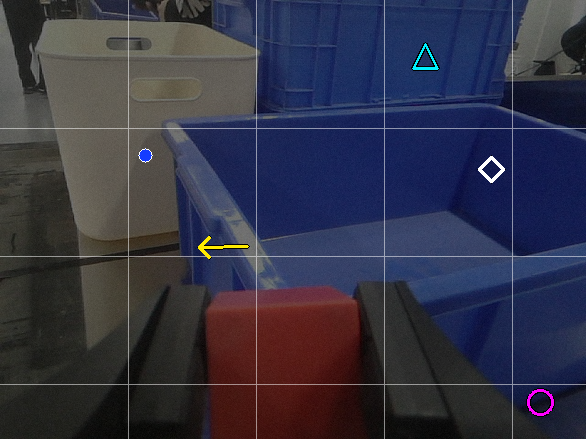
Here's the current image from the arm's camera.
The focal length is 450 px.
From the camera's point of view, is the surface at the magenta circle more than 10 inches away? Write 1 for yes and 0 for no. 1
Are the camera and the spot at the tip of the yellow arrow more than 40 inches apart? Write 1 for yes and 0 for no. 0
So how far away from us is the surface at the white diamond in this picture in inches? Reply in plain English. Approximately 25.5 inches.
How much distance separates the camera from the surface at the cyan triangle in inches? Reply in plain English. The depth is 25.7 inches.
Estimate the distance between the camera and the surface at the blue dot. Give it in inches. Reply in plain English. Estimated at 20.8 inches.
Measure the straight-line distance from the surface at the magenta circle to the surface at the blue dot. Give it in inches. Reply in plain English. 18.1 inches
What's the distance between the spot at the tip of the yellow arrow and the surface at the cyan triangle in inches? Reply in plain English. About 17.3 inches.
